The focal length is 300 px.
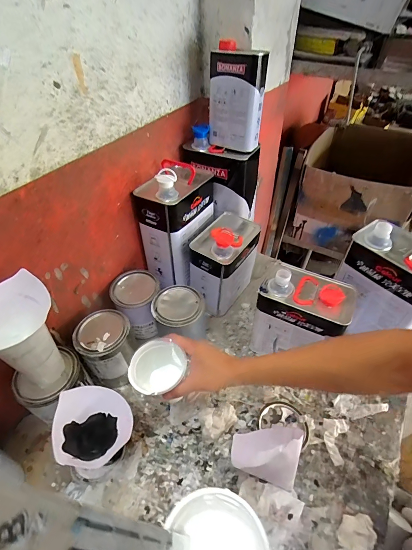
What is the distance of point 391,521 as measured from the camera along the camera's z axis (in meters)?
0.513

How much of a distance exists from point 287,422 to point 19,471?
0.478 metres

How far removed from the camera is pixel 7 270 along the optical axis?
44.7 cm

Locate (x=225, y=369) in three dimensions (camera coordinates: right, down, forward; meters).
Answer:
(0.029, 0.141, 0.450)

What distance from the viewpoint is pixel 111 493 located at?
0.492 m

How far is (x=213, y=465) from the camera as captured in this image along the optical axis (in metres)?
0.517

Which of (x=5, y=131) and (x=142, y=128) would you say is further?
(x=142, y=128)

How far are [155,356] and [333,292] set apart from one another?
336 mm

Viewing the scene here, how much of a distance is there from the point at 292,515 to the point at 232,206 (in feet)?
1.991

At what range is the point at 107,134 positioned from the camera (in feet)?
1.696

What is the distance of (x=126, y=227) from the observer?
2.121 feet

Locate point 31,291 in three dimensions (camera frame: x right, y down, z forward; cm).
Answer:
(-25.4, 2.3, 43.6)

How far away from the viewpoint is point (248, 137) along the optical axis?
25.84 inches

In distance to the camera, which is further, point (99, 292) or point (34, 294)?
point (99, 292)

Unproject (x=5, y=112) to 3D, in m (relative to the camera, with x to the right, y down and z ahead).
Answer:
(-0.252, -0.204, 0.377)

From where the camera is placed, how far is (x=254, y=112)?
2.062 feet

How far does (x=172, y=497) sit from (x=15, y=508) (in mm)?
432

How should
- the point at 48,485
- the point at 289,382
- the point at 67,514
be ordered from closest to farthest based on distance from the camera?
the point at 67,514 < the point at 289,382 < the point at 48,485

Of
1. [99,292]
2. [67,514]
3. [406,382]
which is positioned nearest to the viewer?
[67,514]

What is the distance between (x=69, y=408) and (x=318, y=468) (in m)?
0.428

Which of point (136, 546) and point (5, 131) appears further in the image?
point (5, 131)

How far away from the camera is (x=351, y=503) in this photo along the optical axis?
1.569 feet

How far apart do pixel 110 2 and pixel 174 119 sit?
0.234 m
